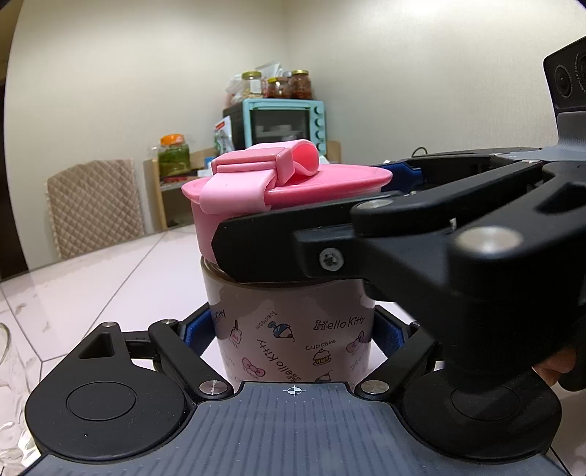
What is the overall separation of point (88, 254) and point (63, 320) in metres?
0.26

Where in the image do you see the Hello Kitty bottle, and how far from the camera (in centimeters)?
(293, 330), 8.9 centimeters

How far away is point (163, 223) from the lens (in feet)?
3.04

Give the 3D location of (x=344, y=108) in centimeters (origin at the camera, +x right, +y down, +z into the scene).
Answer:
(24.9, -64.8, 121.0)

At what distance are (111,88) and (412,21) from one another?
53.43 inches

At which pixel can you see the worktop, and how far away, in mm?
[91, 278], 345 mm

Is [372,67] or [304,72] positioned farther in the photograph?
[304,72]

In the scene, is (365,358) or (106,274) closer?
(365,358)

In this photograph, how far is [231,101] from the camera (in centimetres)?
122.5

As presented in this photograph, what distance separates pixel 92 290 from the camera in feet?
1.02

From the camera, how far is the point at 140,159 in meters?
1.10

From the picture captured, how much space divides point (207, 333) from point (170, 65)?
4.653 feet

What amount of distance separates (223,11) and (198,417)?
1706mm

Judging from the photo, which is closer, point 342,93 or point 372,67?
point 372,67

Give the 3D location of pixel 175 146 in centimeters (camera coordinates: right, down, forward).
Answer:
(-51.9, -41.7, 107.9)

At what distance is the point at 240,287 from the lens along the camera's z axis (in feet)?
0.28

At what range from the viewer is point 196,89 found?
1.16 meters

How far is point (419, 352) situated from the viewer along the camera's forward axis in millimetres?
72

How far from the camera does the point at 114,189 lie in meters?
0.97
